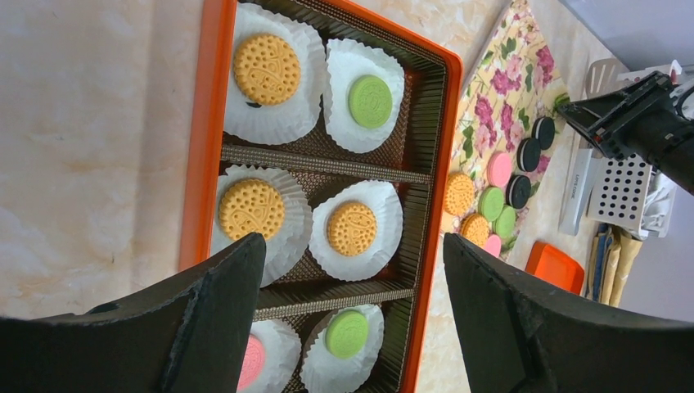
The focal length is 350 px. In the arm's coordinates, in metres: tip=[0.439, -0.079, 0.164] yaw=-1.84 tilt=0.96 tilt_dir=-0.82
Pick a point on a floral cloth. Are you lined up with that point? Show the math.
Floral cloth: pixel (516, 89)
Spot straight below the gripper: (246, 210)
Offset right in the image ≈ 0.367 m
Offset up in the image ≈ 0.130 m
Image right, in the arm's axes = (cos(yaw), sin(yaw)) = (cos(-1.84), sin(-1.84)) = (-0.266, -0.964)
Image up, in the arm's axes = (-sin(yaw), cos(yaw)) = (0.964, -0.266)
Move = offset right × image right + offset up × image up = 0.367 × (-0.266, -0.964) + 0.130 × (0.964, -0.266) = (0.028, -0.388) m
Goal = tip + move = (0.439, -0.079) + (0.028, -0.388) = (0.467, -0.467) m
Length of the move = √(0.028² + (-0.388)²) = 0.389 m
Lined up (within 0.02 m)? 0.389 ≥ 0.02, so no
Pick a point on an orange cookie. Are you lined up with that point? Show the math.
Orange cookie: pixel (353, 219)
Spot straight below the gripper: (246, 210)
Offset right in the image ≈ 0.095 m
Offset up in the image ≈ -0.015 m
Image right, in the arm's axes = (cos(yaw), sin(yaw)) = (cos(-1.84), sin(-1.84)) = (-0.266, -0.964)
Image up, in the arm's axes = (-sin(yaw), cos(yaw)) = (0.964, -0.266)
Move = offset right × image right + offset up × image up = 0.095 × (-0.266, -0.964) + (-0.015) × (0.964, -0.266) = (-0.040, -0.088) m
Goal = tip + move = (0.439, -0.079) + (-0.040, -0.088) = (0.399, -0.167) m
Length of the move = √((-0.040)² + (-0.088)²) = 0.097 m
Lined up (within 0.02 m)? 0.097 ≥ 0.02, so no
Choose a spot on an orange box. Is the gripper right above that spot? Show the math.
Orange box: pixel (350, 16)
Spot straight below the gripper: (246, 210)
Offset right in the image ≈ 0.065 m
Offset up in the image ≈ 0.136 m
Image right, in the arm's axes = (cos(yaw), sin(yaw)) = (cos(-1.84), sin(-1.84)) = (-0.266, -0.964)
Image up, in the arm's axes = (-sin(yaw), cos(yaw)) = (0.964, -0.266)
Move = offset right × image right + offset up × image up = 0.065 × (-0.266, -0.964) + 0.136 × (0.964, -0.266) = (0.114, -0.099) m
Goal = tip + move = (0.439, -0.079) + (0.114, -0.099) = (0.553, -0.178) m
Length of the move = √(0.114² + (-0.099)²) = 0.151 m
Lined up (within 0.02 m)? 0.151 ≥ 0.02, so no
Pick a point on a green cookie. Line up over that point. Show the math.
Green cookie: pixel (369, 98)
Spot straight below the gripper: (246, 210)
Offset right in the image ≈ 0.110 m
Offset up in the image ≈ 0.089 m
Image right, in the arm's axes = (cos(yaw), sin(yaw)) = (cos(-1.84), sin(-1.84)) = (-0.266, -0.964)
Image up, in the arm's axes = (-sin(yaw), cos(yaw)) = (0.964, -0.266)
Move = offset right × image right + offset up × image up = 0.110 × (-0.266, -0.964) + 0.089 × (0.964, -0.266) = (0.057, -0.130) m
Goal = tip + move = (0.439, -0.079) + (0.057, -0.130) = (0.496, -0.209) m
Length of the move = √(0.057² + (-0.130)²) = 0.142 m
Lined up before the move (within 0.02 m)? 0.142 ≥ 0.02, so no
